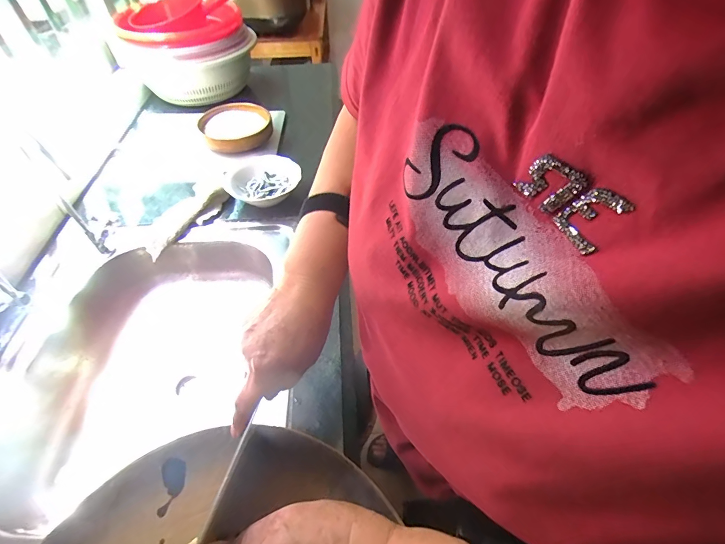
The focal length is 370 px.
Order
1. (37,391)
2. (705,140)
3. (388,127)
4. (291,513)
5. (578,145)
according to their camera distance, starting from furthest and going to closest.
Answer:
(37,391) → (291,513) → (388,127) → (578,145) → (705,140)

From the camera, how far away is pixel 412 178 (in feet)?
0.686

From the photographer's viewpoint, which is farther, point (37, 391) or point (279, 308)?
point (37, 391)

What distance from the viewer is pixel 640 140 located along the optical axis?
119mm

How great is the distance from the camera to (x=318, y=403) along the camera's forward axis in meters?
0.446

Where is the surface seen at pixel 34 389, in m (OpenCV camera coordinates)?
(-0.485, 0.174, 0.546)

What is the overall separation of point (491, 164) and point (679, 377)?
0.110 meters

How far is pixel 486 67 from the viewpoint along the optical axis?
0.157 meters

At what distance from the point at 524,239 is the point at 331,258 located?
0.643 ft

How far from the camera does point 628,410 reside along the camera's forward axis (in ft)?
0.447

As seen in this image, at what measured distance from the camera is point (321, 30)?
156.5 centimetres

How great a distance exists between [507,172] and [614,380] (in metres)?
0.097

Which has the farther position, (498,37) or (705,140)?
(498,37)

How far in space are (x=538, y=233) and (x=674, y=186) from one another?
0.170 ft

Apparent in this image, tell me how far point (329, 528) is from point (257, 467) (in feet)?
0.421

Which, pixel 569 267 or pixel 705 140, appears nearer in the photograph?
pixel 705 140

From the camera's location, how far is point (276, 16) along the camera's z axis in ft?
4.884

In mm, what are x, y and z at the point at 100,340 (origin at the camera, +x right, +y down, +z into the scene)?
(-439, 115, 619)

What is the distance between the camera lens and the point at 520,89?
0.151 meters

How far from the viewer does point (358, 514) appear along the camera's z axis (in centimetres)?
27.6

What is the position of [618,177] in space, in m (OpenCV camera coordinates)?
(0.089, -0.033, 0.129)

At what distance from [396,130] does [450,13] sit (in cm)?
7.4

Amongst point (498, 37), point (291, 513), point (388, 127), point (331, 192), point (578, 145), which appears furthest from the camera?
point (331, 192)
